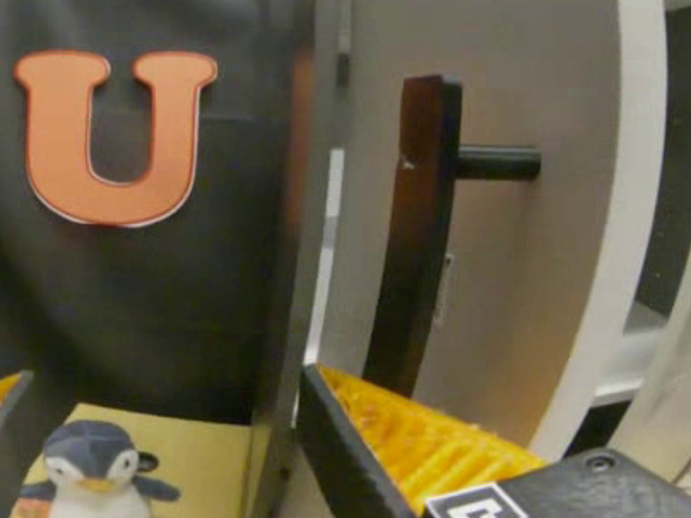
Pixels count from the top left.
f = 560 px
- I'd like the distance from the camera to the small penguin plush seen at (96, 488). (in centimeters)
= 51.5
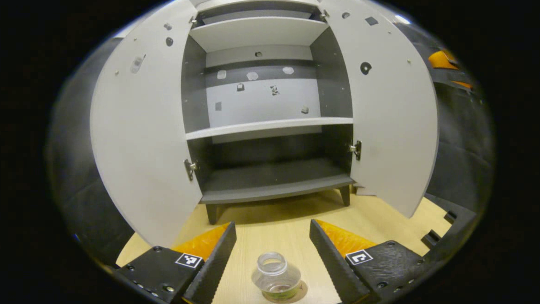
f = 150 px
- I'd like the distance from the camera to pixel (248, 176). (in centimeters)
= 46.4
